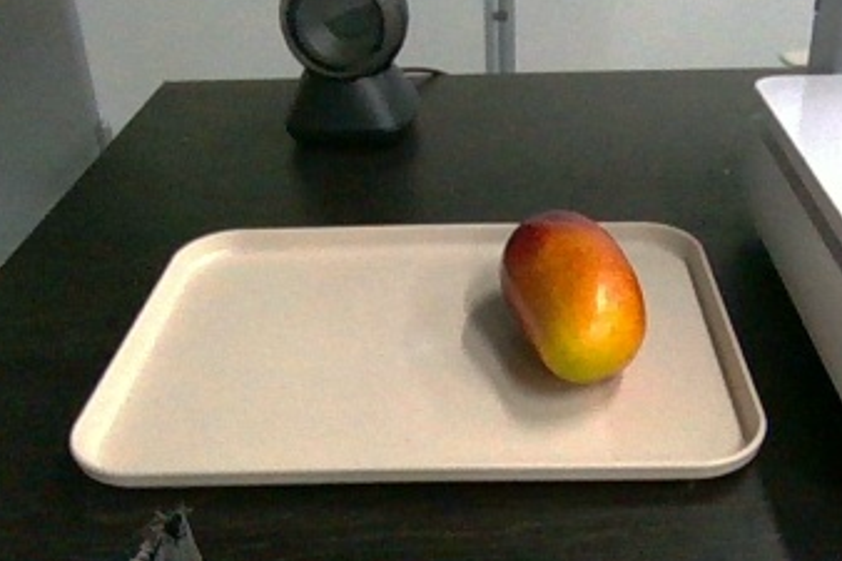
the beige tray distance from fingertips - 417 mm
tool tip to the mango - 354 mm
